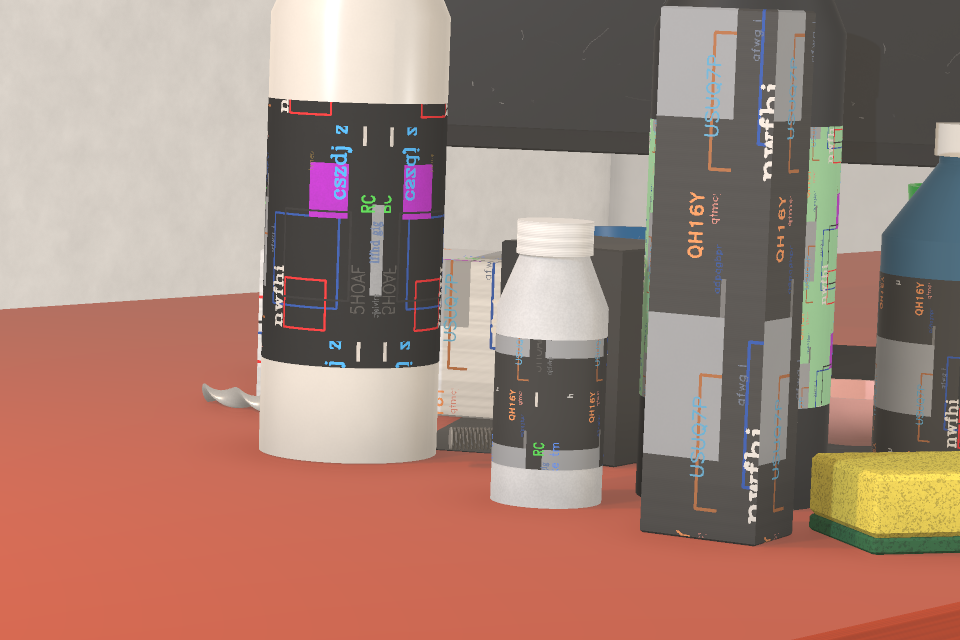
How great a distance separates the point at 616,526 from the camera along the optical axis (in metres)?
1.177

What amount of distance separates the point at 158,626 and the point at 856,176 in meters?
4.248

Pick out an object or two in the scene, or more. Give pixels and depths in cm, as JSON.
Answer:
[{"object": "bottle", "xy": [550, 371], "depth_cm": 120.7}]

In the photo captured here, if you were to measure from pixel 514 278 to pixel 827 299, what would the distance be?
0.408 ft

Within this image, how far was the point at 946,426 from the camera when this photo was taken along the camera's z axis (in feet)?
4.096

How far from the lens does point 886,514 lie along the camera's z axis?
113.3 centimetres

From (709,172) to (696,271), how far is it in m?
0.037

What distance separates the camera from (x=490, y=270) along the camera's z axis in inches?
57.33

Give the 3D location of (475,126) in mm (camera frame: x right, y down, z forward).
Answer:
(-2, -104, 1686)

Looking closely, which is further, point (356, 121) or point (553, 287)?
point (356, 121)

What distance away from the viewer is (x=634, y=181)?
5.393 m

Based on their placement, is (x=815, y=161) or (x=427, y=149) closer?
(x=815, y=161)

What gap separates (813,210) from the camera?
48.02 inches

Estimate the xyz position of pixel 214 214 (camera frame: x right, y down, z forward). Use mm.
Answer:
(-388, -154, 4592)

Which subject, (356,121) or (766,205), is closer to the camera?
(766,205)

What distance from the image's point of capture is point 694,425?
115.1 centimetres

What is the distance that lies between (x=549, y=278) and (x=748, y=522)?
13.2cm

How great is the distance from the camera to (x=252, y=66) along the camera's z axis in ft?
15.194
